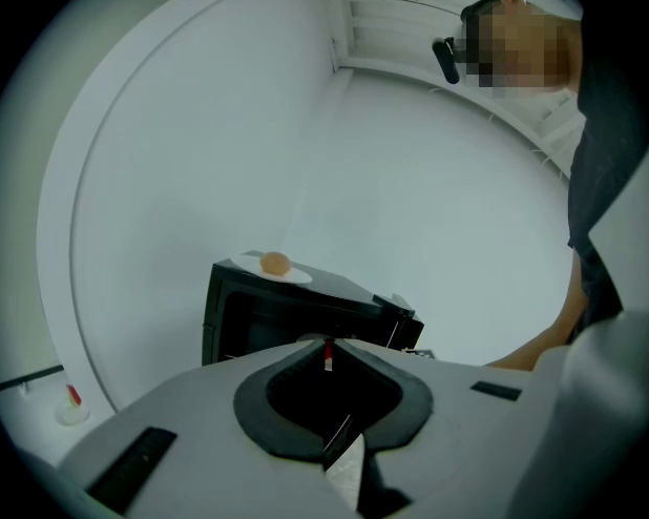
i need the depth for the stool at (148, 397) I don't see any stool in this image.
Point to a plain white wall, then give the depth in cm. (433, 203), 88 cm
